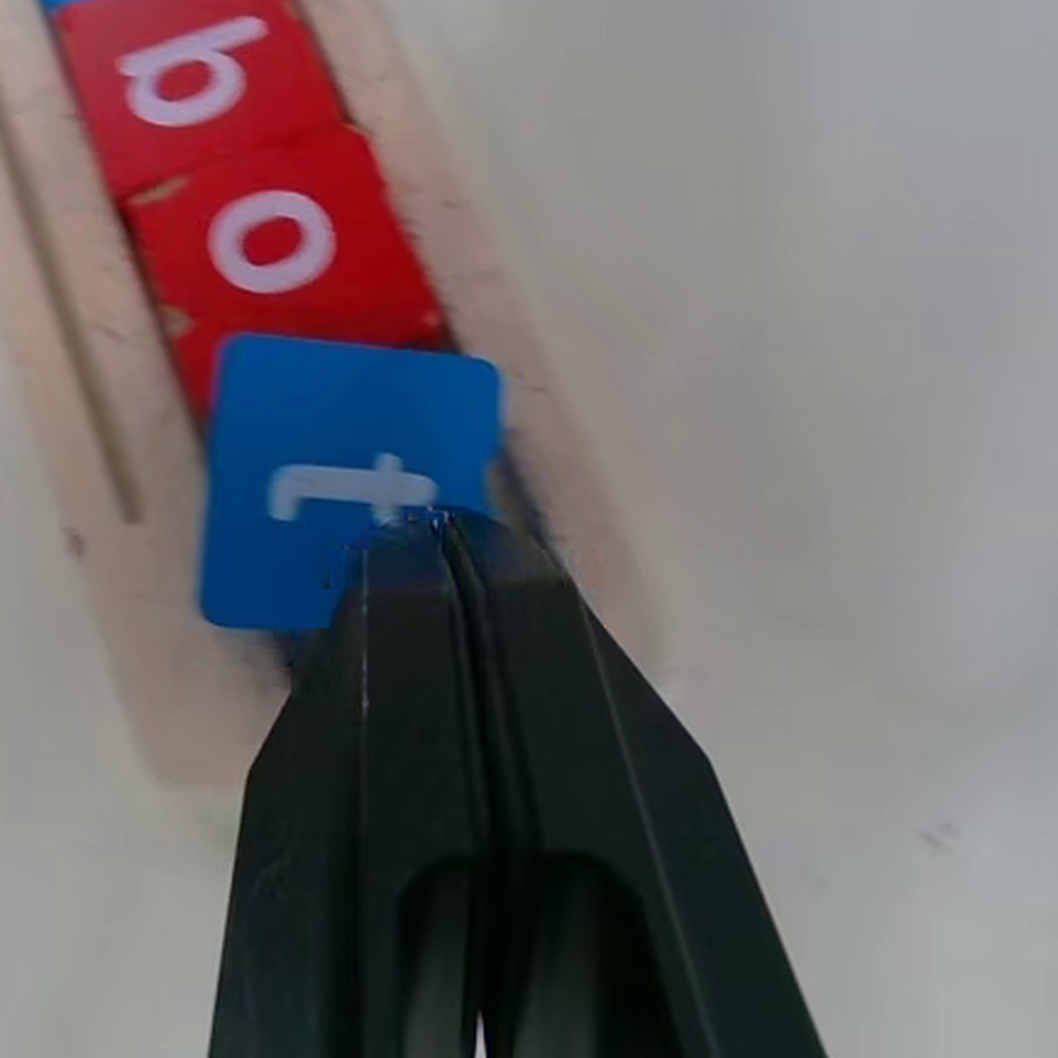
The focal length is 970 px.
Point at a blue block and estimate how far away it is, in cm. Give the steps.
Position in the image: (335, 436)
Edge pixels: (212, 477), (487, 505)
Apparent size = sqrt((487 - 212)**2 + (505 - 477)**2) = 276 px
Actual size ~ 2.9 cm
Depth = focal length * actual size / apparent size = 970 * 2.9 / 276 = 10.2 cm
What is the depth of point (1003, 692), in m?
0.110
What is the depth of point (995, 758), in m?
0.107
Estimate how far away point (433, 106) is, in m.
0.127
